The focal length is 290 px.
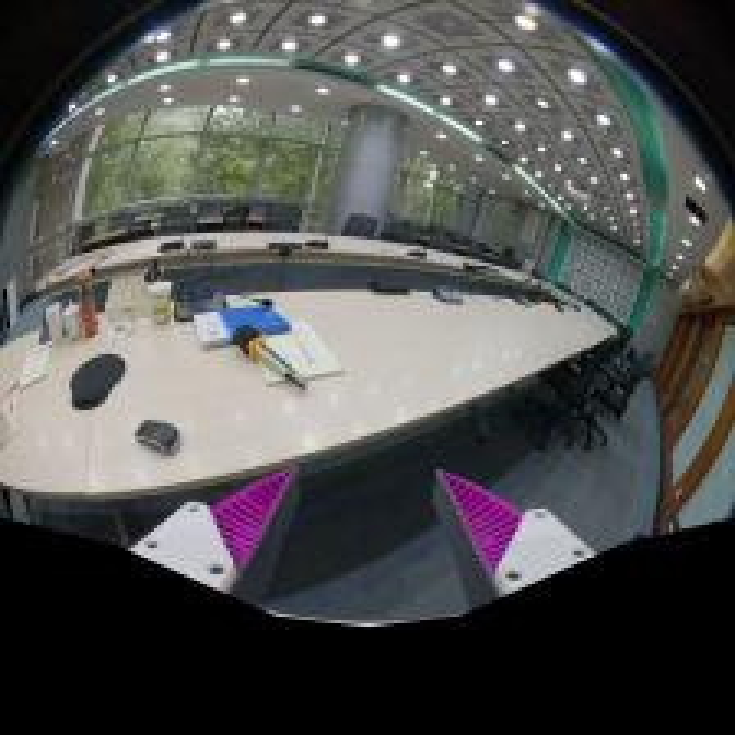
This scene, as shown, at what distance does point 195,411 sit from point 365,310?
2.790 ft

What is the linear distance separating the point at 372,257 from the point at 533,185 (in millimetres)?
5431

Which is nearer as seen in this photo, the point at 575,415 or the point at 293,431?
the point at 293,431

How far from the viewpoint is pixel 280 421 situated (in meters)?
0.582

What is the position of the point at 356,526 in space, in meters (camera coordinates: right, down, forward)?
(-0.055, 0.736, 1.176)

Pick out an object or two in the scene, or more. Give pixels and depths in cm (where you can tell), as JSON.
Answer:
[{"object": "long pale table", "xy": [395, 378], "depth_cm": 81.4}, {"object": "black mouse", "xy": [100, 378]}]

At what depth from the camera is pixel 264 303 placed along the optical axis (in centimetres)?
95.1

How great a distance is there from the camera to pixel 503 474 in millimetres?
1602

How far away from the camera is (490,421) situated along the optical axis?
2.050 meters

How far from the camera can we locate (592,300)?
6.096 metres

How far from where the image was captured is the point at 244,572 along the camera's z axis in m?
0.068

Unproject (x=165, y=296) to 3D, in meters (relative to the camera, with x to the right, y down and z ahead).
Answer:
(-0.648, -0.223, 0.730)

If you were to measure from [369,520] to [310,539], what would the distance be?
0.976 ft

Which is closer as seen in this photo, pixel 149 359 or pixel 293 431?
pixel 293 431

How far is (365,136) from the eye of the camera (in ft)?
10.943

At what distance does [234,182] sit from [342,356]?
17.609ft

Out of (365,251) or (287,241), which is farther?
(365,251)

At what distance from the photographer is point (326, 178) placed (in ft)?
16.947
